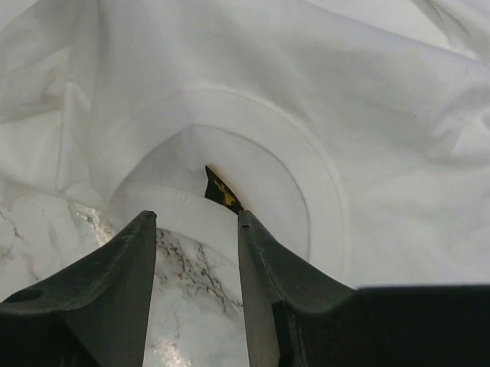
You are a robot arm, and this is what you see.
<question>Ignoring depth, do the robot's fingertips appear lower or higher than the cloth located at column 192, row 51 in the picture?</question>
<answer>lower</answer>
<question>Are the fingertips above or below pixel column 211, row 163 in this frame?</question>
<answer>below</answer>
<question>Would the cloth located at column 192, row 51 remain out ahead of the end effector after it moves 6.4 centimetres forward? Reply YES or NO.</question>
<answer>YES</answer>
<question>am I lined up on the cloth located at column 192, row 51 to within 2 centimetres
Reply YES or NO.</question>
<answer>NO</answer>
